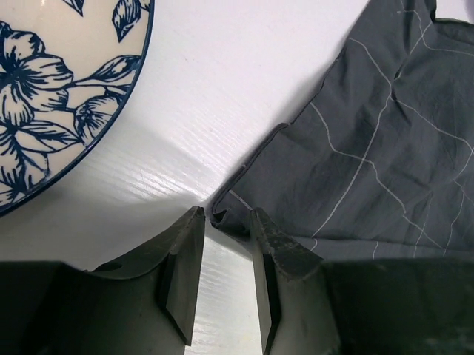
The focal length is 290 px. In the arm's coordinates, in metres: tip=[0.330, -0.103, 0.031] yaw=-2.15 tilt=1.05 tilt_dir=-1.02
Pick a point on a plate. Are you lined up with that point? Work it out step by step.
Plate: at (72, 53)
Where the gripper would land if lowered vertically: (203, 210)
Gap right in the image ≈ -0.070 m
Gap up in the image ≈ 0.069 m
Image right, in the arm's axes = (cos(yaw), sin(yaw)) = (cos(-2.15), sin(-2.15)) = (-0.547, -0.837)
Image up, in the arm's axes = (-sin(yaw), cos(yaw)) = (0.837, -0.547)
Move = gap right × image right + gap up × image up = -0.070 × (-0.547, -0.837) + 0.069 × (0.837, -0.547) = (0.096, 0.021) m
Goal = tip + move = (0.330, -0.103) + (0.096, 0.021) = (0.426, -0.082) m
Length of the move = √(0.096² + 0.021²) = 0.098 m
Lined up (within 0.02 m)? 0.098 ≥ 0.02, so no
